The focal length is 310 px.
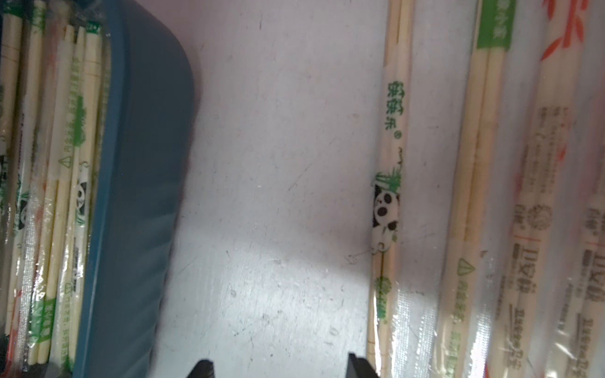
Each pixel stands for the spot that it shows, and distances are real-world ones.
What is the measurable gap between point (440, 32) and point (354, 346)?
138 mm

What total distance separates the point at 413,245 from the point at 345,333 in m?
0.052

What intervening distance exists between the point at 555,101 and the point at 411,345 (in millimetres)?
111

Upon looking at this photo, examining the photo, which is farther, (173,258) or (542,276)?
(173,258)

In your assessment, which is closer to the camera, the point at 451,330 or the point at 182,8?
the point at 451,330

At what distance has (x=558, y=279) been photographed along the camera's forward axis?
12.9cm

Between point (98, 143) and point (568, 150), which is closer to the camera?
point (568, 150)

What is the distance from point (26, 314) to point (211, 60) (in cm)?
19.2

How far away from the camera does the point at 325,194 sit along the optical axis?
151 millimetres

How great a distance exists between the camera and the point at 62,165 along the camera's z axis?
180mm

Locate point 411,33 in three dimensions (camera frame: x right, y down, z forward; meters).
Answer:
(0.046, -0.062, 0.138)

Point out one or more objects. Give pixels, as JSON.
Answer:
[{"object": "box", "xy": [143, 161]}]

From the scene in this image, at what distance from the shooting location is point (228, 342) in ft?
0.555

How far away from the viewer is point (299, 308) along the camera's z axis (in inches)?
6.20

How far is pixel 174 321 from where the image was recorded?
17.8 cm

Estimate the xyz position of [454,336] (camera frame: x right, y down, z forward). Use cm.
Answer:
(6.6, 6.1, 13.8)

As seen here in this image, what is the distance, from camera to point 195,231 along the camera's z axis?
17.0 centimetres

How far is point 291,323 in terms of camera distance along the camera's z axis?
0.522ft
